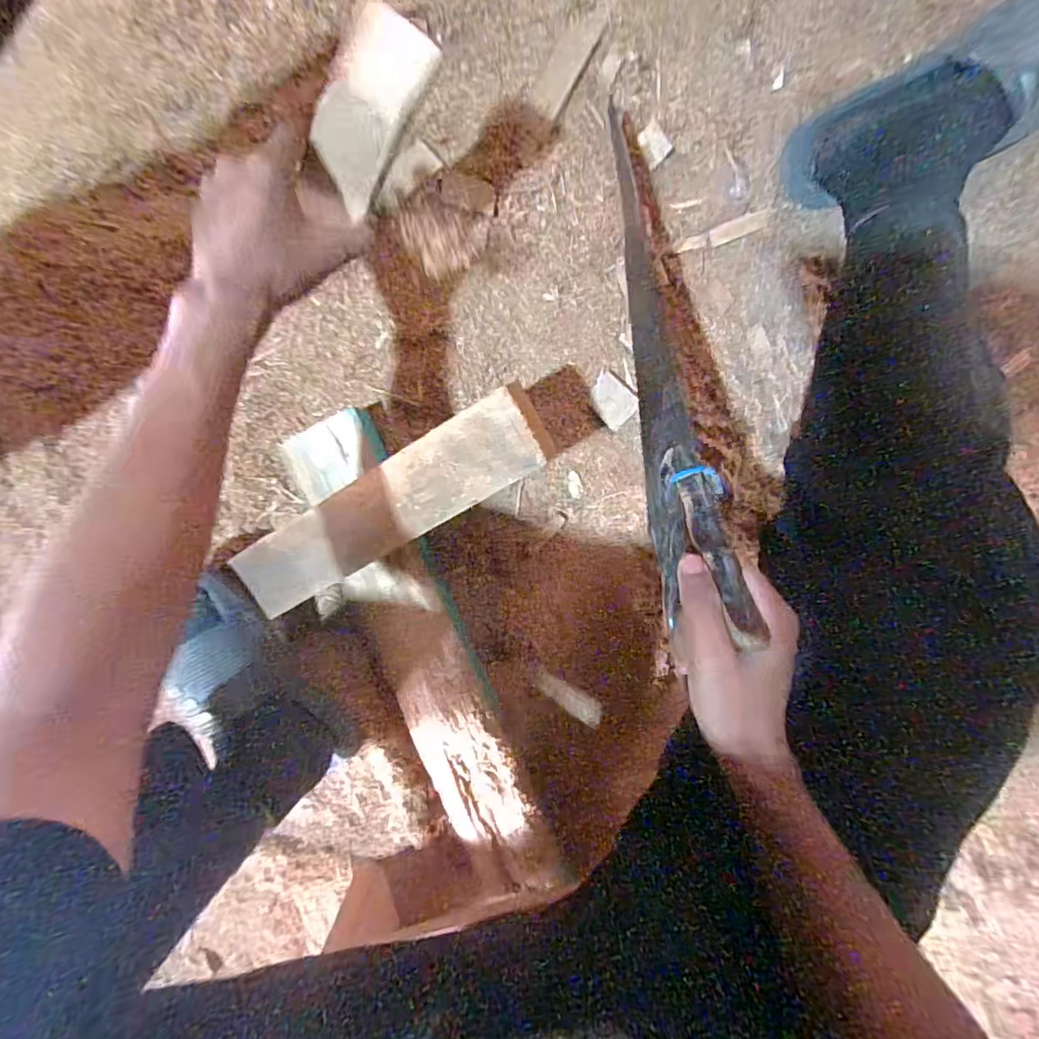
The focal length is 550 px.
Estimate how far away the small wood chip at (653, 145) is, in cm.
53.5
